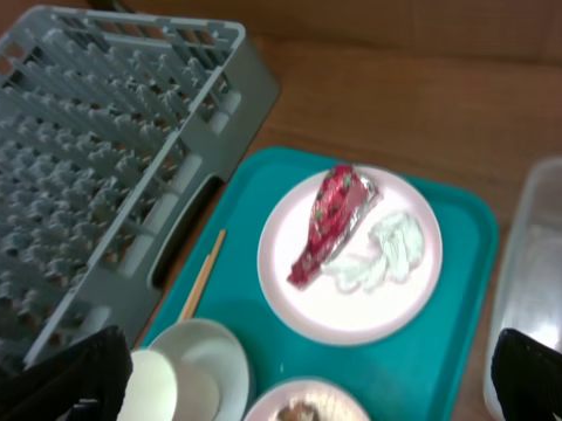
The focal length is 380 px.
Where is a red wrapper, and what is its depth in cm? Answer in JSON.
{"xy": [348, 193], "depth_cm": 39.0}
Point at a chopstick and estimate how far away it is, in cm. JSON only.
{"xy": [193, 298], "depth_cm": 42.2}
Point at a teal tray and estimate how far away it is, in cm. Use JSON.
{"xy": [399, 373], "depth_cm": 33.5}
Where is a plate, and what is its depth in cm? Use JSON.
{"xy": [334, 317], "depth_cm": 36.5}
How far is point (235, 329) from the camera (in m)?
0.399
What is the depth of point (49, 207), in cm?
55.0
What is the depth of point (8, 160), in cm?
61.5
